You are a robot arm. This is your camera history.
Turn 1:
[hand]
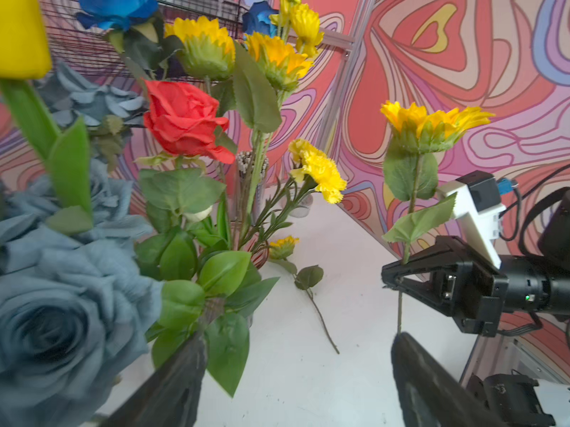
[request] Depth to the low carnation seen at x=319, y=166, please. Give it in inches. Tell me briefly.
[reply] It's 10.8 inches away.
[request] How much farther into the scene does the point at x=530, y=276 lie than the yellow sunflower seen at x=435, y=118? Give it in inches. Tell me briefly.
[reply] Something like 1.2 inches.
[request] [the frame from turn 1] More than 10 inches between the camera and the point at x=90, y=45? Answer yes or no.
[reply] yes
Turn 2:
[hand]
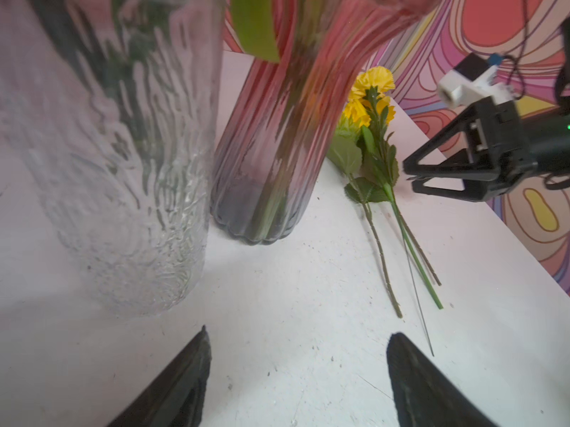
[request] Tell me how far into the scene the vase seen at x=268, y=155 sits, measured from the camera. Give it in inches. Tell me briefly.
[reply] 6.7 inches.
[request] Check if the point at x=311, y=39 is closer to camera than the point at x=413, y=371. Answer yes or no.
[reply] no
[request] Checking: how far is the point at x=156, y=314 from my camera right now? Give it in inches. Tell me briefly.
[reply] The point at x=156, y=314 sits about 7.4 inches away.
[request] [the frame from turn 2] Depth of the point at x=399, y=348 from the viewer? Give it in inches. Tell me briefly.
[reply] Maybe 3.2 inches.
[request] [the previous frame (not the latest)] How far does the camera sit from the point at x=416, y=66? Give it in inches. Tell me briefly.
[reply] Approximately 24.4 inches.
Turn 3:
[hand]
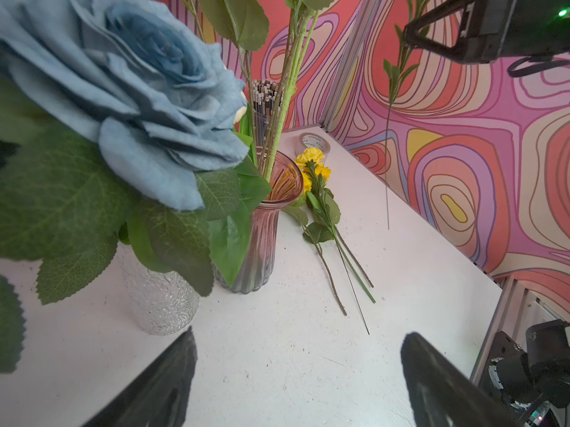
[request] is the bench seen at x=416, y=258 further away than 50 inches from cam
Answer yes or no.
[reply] no
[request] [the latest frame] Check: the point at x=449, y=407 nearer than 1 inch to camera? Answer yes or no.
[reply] no
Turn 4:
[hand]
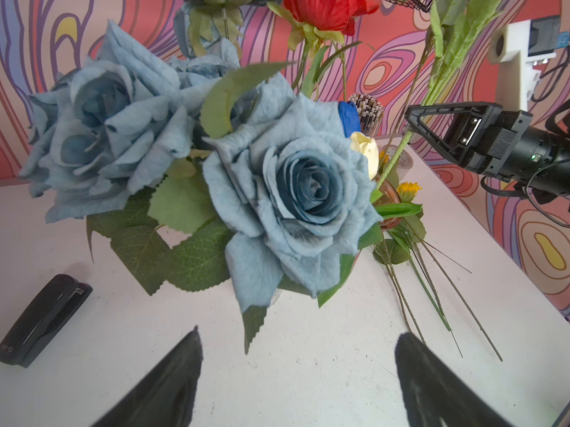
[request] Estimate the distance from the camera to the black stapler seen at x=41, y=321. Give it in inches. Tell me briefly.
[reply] Its depth is about 12.6 inches.
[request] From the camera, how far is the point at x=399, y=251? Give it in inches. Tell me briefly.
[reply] 20.3 inches from the camera.
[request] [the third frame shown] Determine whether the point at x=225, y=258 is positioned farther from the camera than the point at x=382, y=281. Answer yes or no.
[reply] no
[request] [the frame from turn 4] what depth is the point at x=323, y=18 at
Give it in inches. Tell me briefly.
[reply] 7.2 inches from the camera.
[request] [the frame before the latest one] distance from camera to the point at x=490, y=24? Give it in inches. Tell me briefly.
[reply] 8.6 inches or so.
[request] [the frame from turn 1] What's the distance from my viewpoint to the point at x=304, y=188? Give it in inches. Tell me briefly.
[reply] The point at x=304, y=188 sits about 12.1 inches away.
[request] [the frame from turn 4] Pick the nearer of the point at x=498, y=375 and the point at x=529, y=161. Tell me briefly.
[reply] I'd say the point at x=529, y=161.
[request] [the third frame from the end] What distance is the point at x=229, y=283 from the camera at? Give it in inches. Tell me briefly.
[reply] Roughly 8.6 inches.
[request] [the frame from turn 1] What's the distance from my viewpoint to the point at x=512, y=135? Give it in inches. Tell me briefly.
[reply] It's about 20.0 inches away.
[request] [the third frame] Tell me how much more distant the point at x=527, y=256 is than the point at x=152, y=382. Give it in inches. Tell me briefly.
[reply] 19.6 inches behind.
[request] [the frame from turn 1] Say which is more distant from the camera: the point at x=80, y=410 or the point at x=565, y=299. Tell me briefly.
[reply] The point at x=565, y=299 lies farther out.
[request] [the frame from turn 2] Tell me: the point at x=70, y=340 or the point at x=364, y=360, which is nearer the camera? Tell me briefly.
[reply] It looks like the point at x=70, y=340 is nearer.
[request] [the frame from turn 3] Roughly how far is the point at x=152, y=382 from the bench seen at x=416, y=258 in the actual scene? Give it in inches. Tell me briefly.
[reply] Looks like 23.9 inches.
